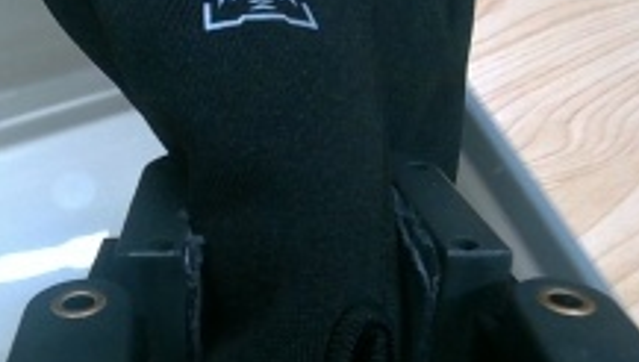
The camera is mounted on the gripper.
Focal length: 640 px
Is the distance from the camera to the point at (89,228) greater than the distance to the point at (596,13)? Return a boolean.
false
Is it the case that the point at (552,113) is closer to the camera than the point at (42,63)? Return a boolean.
false
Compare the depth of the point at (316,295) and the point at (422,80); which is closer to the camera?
the point at (316,295)
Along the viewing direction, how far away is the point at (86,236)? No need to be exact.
21 centimetres
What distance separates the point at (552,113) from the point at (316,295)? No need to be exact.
24 centimetres
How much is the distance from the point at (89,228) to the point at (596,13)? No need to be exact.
27 centimetres
